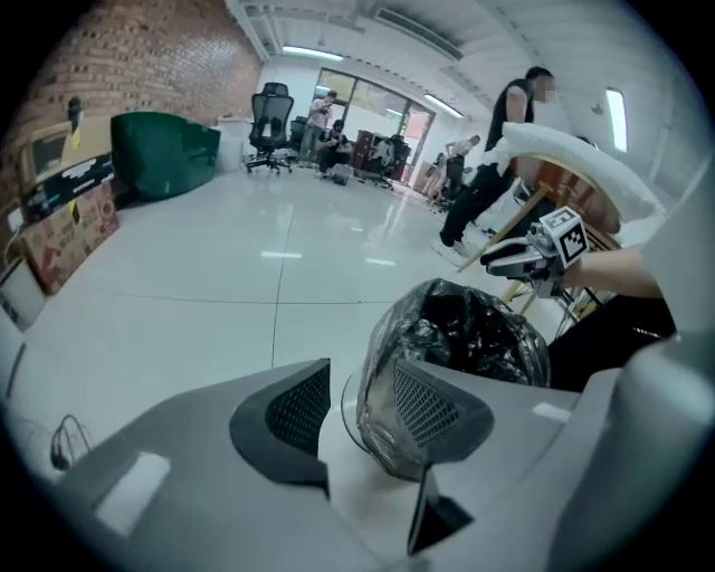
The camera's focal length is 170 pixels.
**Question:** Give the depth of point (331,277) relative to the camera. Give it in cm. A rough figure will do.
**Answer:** Around 66 cm.

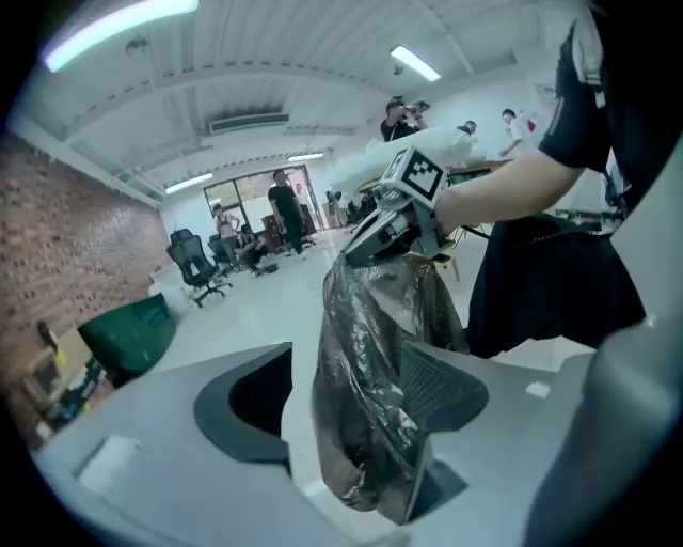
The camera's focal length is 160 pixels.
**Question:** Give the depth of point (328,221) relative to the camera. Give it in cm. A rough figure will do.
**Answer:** Around 529 cm.

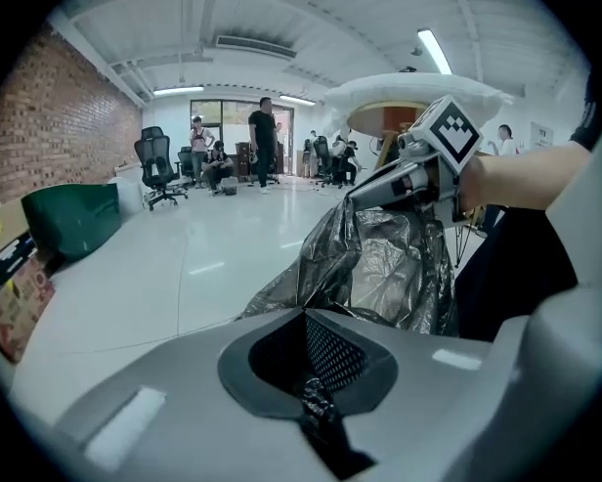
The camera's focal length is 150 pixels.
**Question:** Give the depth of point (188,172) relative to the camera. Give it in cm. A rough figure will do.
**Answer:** Around 313 cm.

